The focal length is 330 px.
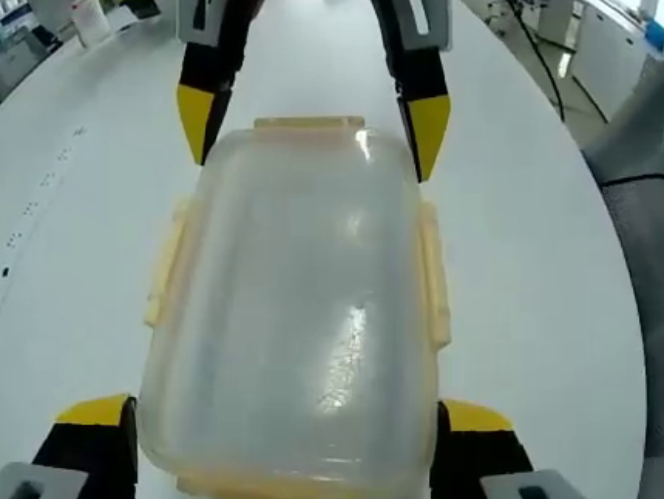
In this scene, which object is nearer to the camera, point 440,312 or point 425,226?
point 440,312

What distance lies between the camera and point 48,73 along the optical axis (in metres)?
0.495

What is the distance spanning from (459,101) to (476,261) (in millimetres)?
193

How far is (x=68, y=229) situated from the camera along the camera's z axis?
22.4 centimetres

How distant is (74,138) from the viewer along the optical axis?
0.988 ft

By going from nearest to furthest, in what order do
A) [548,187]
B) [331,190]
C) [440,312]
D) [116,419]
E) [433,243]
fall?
[116,419] < [440,312] < [433,243] < [331,190] < [548,187]

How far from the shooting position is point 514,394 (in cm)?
15.9

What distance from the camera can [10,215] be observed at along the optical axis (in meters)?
0.239

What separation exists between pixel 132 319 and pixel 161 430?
0.099 m

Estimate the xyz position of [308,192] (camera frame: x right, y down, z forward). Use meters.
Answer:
(-0.013, -0.032, 0.183)

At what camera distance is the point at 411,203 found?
0.181m

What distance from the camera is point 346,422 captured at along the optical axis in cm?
12.6

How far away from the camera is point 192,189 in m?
0.240

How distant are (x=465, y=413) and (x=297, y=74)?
1.158 ft

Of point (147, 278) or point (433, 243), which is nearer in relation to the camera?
point (433, 243)

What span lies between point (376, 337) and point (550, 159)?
259 millimetres

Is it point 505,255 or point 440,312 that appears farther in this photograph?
point 505,255

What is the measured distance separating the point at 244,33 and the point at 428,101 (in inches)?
3.63

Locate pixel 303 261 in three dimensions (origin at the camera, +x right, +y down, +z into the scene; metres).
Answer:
(-0.015, 0.006, 0.166)

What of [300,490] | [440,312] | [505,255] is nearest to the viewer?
[300,490]

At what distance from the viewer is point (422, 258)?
0.158 m

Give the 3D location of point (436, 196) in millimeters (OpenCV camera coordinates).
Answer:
(78, -39, 233)

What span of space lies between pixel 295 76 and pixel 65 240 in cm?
29.2
